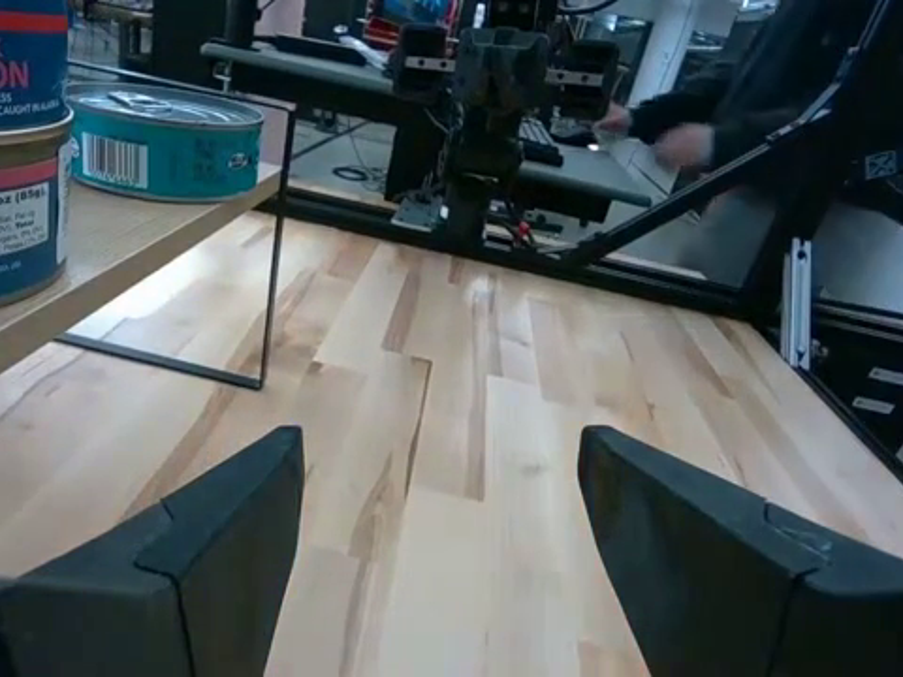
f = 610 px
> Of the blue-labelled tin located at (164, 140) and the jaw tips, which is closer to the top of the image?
the blue-labelled tin located at (164, 140)
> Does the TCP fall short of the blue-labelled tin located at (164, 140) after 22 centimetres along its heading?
no
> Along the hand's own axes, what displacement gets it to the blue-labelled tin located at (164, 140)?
left: 9.8 centimetres, up: 4.9 centimetres and forward: 15.3 centimetres
